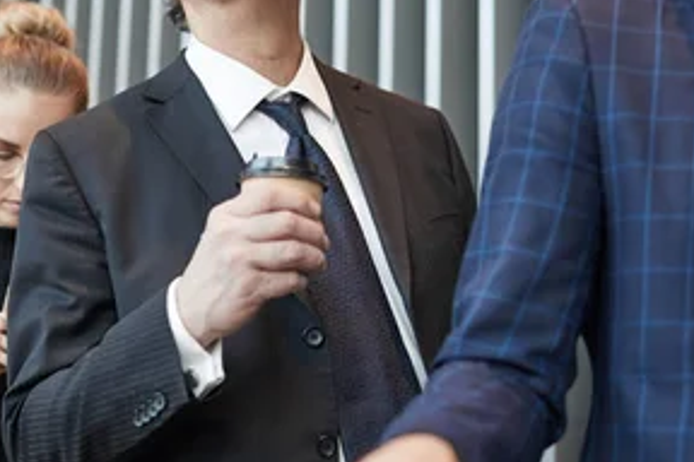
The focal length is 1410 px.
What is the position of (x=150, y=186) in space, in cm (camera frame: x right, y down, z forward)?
(-23, -5, 162)

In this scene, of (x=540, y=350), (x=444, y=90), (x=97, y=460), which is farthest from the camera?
(x=444, y=90)

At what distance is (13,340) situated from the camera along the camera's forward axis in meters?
1.60

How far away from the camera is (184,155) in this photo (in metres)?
1.64

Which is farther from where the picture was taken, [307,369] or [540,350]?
[307,369]

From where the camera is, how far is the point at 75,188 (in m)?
1.61

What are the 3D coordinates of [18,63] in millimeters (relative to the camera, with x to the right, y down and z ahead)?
(-526, -268, 2232)

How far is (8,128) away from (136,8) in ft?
5.39

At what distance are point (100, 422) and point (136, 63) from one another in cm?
242

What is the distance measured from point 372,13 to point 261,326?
1.55 metres

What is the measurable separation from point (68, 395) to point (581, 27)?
66 cm

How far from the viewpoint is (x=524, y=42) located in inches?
47.2

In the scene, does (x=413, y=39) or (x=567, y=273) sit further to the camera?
(x=413, y=39)

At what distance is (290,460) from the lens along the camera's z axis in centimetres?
148

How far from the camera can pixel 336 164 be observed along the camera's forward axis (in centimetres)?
171

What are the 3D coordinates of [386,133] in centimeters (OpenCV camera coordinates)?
(5, -12, 178)

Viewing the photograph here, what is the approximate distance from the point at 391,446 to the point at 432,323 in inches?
28.1

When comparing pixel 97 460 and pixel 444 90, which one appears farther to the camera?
pixel 444 90

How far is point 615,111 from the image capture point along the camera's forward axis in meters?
1.12

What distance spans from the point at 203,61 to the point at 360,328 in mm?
411

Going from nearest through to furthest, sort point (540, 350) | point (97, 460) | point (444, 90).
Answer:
1. point (540, 350)
2. point (97, 460)
3. point (444, 90)

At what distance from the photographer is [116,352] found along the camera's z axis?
1.43m

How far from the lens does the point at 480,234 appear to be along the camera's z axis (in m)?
1.11
